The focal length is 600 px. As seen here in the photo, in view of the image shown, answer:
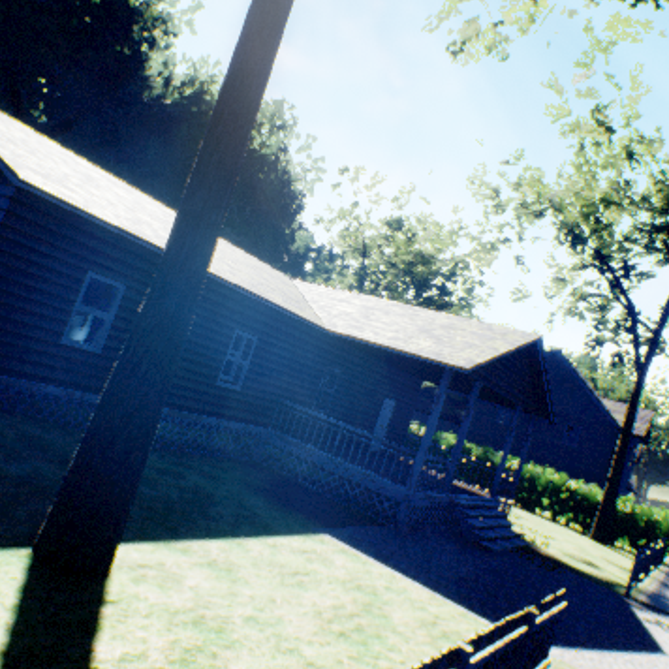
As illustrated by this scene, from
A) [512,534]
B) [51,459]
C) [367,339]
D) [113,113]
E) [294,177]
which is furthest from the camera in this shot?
[294,177]

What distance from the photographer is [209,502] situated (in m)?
12.0

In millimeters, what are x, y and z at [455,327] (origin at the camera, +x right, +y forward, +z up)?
(3858, 20007, 294)

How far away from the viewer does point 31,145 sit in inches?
507

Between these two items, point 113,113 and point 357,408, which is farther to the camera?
point 113,113

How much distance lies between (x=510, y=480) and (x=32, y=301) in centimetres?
1885

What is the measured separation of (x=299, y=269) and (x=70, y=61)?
29586 mm

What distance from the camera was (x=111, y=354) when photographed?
13135 millimetres

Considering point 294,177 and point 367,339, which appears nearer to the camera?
point 367,339

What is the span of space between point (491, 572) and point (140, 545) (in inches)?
387

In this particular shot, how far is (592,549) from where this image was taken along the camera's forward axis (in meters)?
27.7

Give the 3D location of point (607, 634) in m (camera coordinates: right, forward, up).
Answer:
(5.59, 13.45, -6.14)

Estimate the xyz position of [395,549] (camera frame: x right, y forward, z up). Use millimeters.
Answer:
(1288, 13926, -4731)

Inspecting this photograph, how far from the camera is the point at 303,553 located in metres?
11.0

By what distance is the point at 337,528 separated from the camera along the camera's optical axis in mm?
13811

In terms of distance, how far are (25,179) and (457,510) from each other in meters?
14.6

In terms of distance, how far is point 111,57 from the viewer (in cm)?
3948

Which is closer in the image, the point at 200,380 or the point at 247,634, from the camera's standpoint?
the point at 247,634

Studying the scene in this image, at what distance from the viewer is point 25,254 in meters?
10.9

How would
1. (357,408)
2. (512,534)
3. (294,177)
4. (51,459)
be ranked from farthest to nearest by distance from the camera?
(294,177), (357,408), (512,534), (51,459)

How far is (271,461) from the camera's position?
1836 cm

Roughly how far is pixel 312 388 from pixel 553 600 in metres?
12.2

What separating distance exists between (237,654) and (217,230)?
479 centimetres
